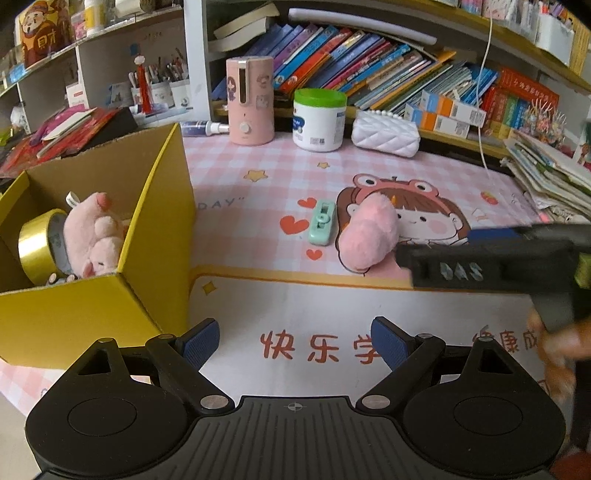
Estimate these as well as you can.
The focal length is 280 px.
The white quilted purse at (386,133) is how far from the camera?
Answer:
It's 426 mm away.
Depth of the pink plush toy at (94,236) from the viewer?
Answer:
Around 208 mm.
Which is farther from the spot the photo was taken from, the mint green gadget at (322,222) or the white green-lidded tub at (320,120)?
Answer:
The white green-lidded tub sits farther back.
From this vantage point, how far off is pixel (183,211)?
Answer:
Pixel (183,211) sits about 260 mm away.
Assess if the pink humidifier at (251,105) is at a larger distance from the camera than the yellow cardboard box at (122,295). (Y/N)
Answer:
Y
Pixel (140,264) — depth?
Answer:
Maybe 133 mm.
